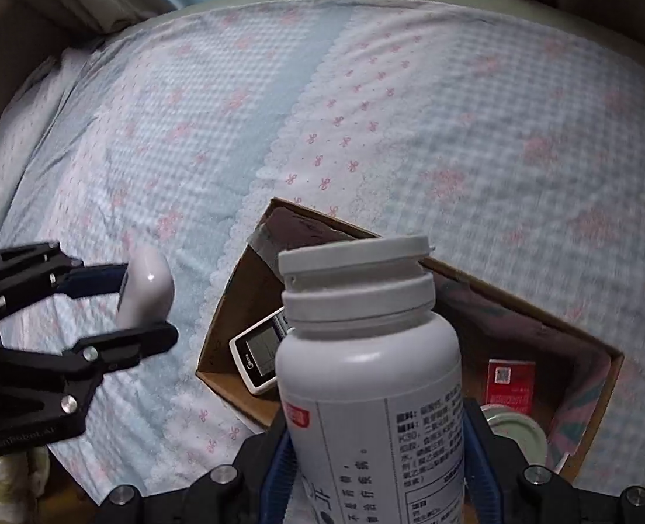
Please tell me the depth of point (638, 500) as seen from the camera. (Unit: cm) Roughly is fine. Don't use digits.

Four centimetres

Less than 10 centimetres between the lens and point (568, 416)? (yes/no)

No

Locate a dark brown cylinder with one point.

Not in view

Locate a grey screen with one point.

(259, 351)

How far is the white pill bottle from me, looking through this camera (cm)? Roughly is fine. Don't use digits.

Eight centimetres

